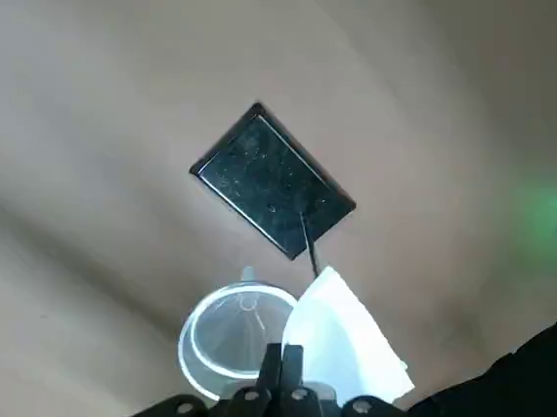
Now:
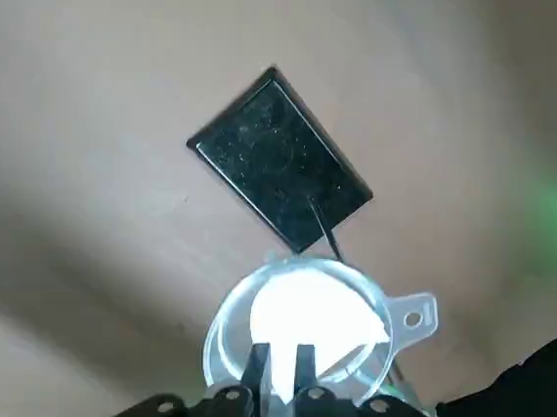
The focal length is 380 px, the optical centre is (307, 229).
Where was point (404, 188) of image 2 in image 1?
[384, 198]
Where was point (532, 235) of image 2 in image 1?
[512, 234]
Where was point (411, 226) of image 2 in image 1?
[394, 230]
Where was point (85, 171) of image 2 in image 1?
[108, 198]
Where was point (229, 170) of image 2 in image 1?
[226, 191]
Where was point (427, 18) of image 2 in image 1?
[391, 49]
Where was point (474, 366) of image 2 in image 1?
[468, 355]
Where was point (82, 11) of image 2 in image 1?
[99, 71]
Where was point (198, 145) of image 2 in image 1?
[199, 172]
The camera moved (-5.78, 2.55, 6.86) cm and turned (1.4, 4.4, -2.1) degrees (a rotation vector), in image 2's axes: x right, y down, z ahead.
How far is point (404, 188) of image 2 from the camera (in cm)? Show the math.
Match in image 1: (384, 198)
Lens distortion: small
Corrected for the turn = (384, 198) rotated by (-1.4, -4.4, 2.1) degrees = (355, 210)
Parallax in x = 355 - 404 = -49 px
Pixels from centre = 355 - 307 = 48 px
Depth = (focal length × move right - pixels from centre × move ahead) / parallax = (380 × (-5.78) - 48 × 6.86) / (-49) = (-2196.4 - 329.28) / (-49) = -2525.68 / (-49) = 51.5 cm
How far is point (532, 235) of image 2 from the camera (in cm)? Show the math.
Match in image 1: (512, 234)
Lens distortion: small
Corrected for the turn = (512, 234) rotated by (-1.4, -4.4, 2.1) degrees = (475, 250)
Parallax in x = 475 - 532 = -57 px
Pixels from centre = 475 - 307 = 168 px
Depth = (focal length × move right - pixels from centre × move ahead) / parallax = (380 × (-5.78) - 168 × 6.86) / (-57) = (-2196.4 - 1152.48) / (-57) = -3348.88 / (-57) = 58.8 cm
